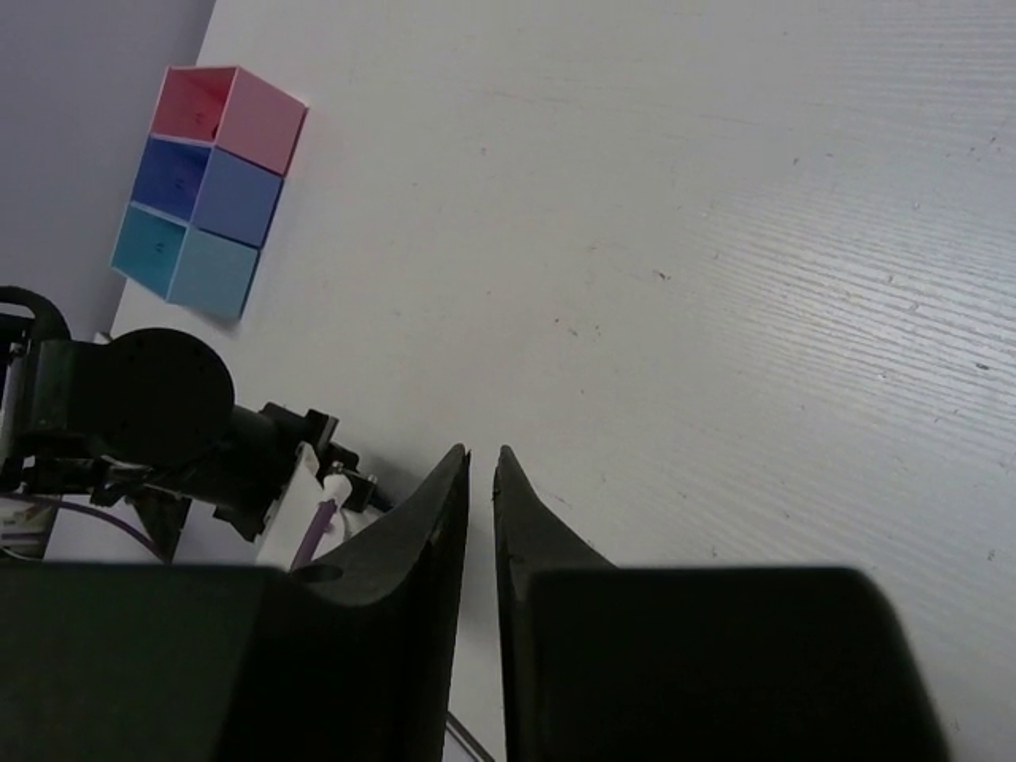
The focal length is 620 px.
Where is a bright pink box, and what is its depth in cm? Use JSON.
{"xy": [262, 130], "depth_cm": 57.8}
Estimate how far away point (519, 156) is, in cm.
42.0
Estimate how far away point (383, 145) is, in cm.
51.8
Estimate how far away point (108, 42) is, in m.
0.755
